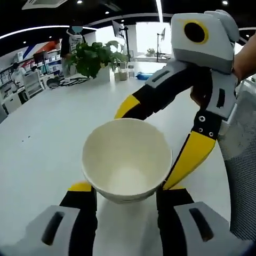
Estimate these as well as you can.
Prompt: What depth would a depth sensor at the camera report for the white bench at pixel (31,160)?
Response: 21.5 centimetres

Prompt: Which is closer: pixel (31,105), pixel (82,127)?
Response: pixel (82,127)

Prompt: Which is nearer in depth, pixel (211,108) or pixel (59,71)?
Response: pixel (211,108)

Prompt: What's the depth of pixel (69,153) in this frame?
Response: 24.2 centimetres

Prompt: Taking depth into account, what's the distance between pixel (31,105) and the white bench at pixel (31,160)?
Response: 57.7 centimetres

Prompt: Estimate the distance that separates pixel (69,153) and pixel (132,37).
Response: 590.1 centimetres

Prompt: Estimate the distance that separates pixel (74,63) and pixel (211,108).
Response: 76.4 centimetres

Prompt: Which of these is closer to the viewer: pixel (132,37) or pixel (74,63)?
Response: pixel (74,63)

